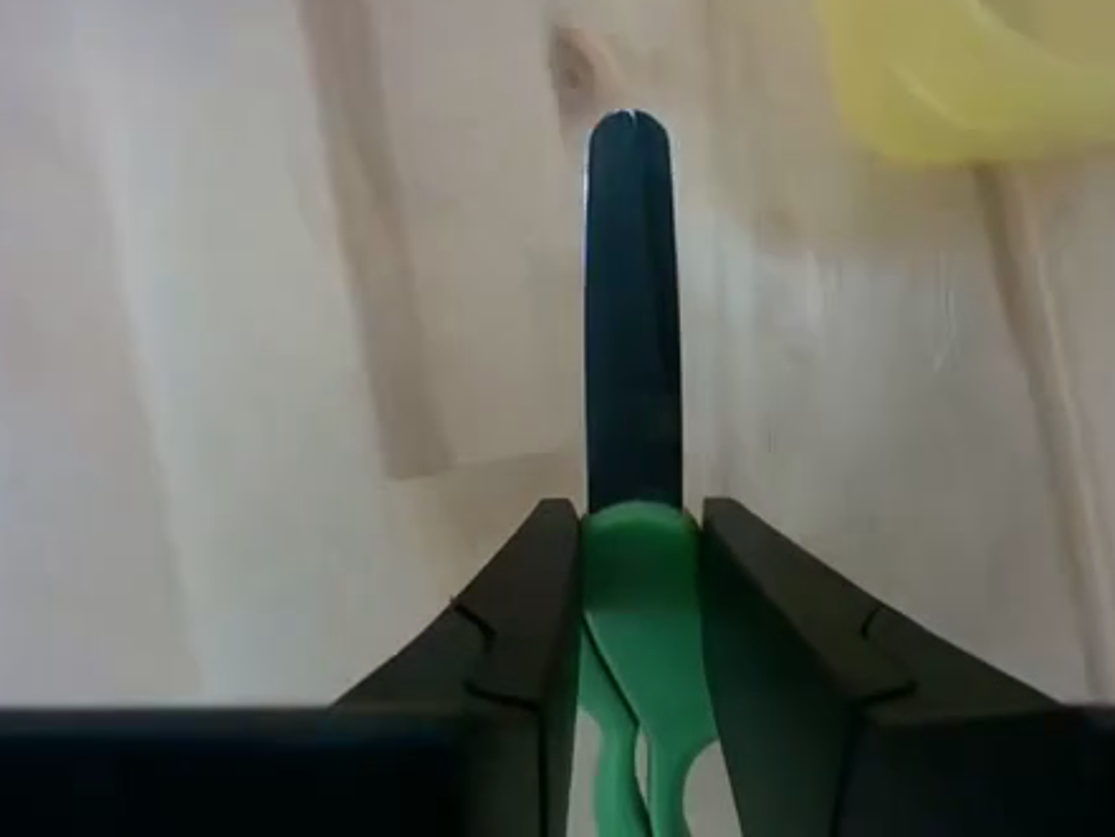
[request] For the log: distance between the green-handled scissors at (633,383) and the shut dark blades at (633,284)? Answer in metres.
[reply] around 0.012 metres
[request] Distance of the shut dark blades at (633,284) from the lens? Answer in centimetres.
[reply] around 9.6 centimetres
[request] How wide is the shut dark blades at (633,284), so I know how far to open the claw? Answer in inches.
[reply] around 0.4 inches
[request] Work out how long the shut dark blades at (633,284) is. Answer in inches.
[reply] around 1.8 inches
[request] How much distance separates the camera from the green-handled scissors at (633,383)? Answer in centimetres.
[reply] around 9.6 centimetres
